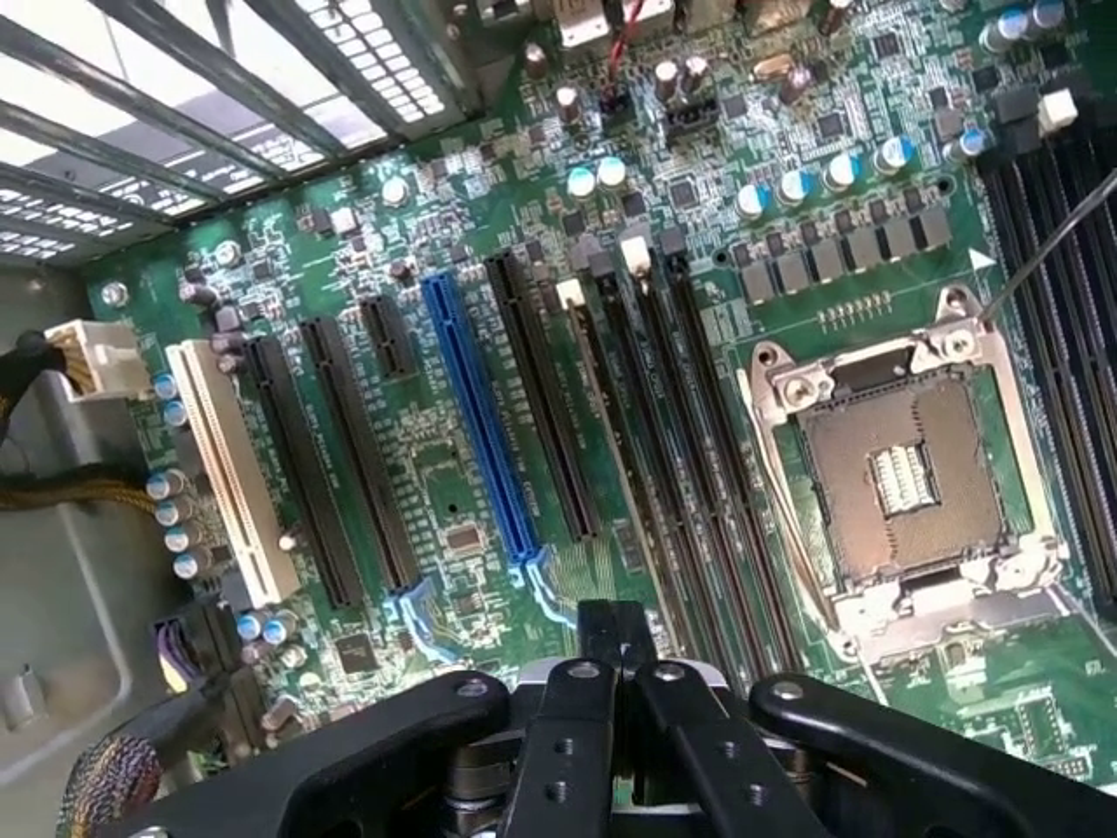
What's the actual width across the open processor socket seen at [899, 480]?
3 inches
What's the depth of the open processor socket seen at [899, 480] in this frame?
8 inches
